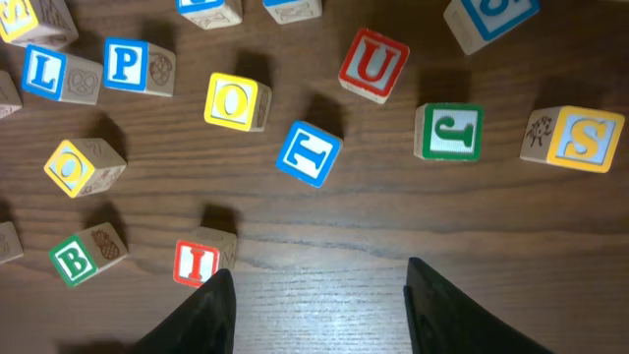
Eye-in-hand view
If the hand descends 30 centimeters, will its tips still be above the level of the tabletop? No.
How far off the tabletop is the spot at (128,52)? 3.0 centimeters.
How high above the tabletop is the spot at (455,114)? 3.1 centimeters.
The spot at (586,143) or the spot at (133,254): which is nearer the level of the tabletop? The spot at (133,254).
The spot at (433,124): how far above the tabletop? 3.1 centimeters.
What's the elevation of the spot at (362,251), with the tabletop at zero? 0.0 centimeters.
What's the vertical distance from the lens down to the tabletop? 21.2 centimeters.
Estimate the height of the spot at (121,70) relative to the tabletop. 3.0 centimeters.
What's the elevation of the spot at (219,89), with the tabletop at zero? 3.0 centimeters.
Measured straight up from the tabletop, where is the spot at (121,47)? 3.0 centimeters.
